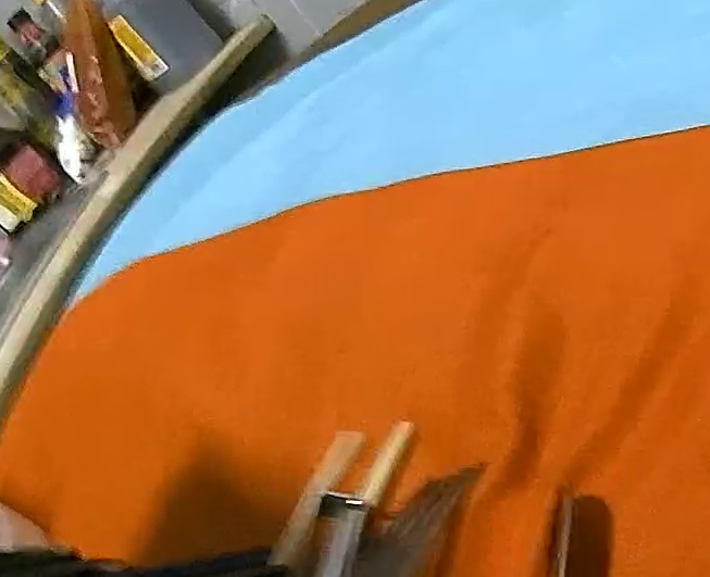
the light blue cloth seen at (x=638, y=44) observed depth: 20.8 centimeters.
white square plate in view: N.
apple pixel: Apple not found.
